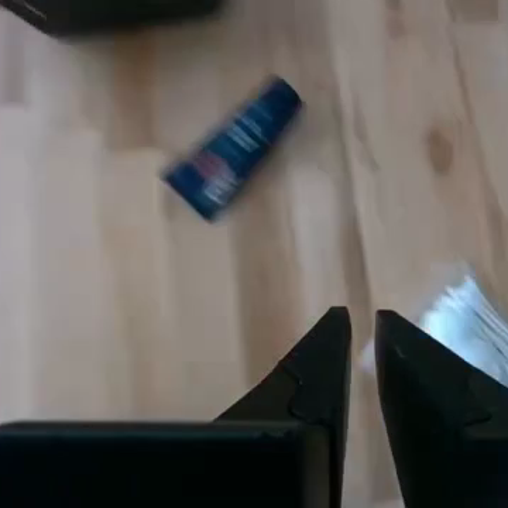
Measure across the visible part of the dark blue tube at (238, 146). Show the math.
Physical size ≈ 10.3 cm
Opposite edges: (186, 199), (293, 91)
Apparent size = sqrt((293 - 186)^2 + (199 - 91)^2) = 152 px
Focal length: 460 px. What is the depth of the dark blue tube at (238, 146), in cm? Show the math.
Depth = focal length * physical size / apparent size = 460 * 10.3 / 152 = 31.2 cm
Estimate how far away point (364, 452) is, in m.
0.287
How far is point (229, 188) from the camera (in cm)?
30.6
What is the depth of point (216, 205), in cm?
30.5
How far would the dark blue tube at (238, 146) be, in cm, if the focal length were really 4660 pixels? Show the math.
Depth = focal length * physical size / apparent size = 4660 * 10.3 / 152 = 315.8 cm
